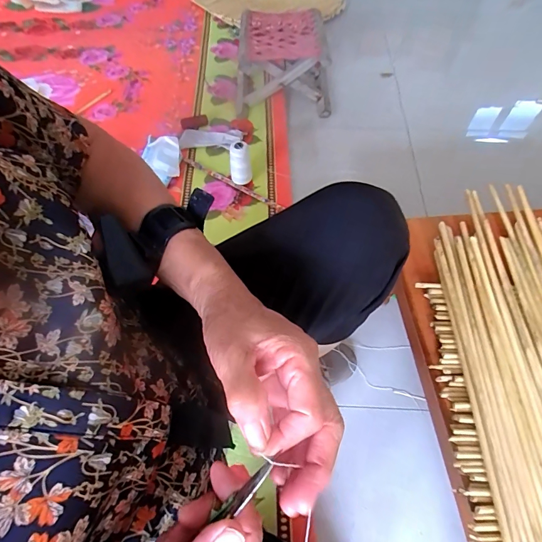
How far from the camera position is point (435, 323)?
510 millimetres

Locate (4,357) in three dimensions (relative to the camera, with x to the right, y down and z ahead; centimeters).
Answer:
(-14.7, 4.8, 20.0)

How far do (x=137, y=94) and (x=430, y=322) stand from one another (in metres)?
1.048

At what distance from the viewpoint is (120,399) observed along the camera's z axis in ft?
0.724

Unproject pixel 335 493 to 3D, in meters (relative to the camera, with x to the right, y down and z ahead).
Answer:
(0.109, 0.373, 0.608)

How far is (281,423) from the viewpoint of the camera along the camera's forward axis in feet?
0.744

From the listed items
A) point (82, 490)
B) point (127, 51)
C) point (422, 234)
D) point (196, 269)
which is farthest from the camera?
point (127, 51)

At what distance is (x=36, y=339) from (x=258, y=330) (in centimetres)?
13.4

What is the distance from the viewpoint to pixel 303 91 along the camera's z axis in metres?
1.071

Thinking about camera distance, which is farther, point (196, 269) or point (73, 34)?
point (73, 34)

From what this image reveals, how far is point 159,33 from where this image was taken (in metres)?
1.271

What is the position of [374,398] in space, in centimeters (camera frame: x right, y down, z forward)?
(19.7, 24.1, 68.7)

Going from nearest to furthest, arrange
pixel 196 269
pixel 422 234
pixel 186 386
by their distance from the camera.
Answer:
pixel 196 269 < pixel 186 386 < pixel 422 234

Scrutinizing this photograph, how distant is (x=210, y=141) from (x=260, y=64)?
0.782 ft

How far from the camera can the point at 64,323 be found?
0.722 ft

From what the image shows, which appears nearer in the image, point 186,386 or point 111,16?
point 186,386

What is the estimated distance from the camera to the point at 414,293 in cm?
54.2

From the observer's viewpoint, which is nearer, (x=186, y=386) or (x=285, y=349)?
(x=285, y=349)

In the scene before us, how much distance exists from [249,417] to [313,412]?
0.040m

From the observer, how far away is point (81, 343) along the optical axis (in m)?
0.218

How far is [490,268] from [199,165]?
72.4cm

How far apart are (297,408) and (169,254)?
162 mm

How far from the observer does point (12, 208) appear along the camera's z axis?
20.5cm
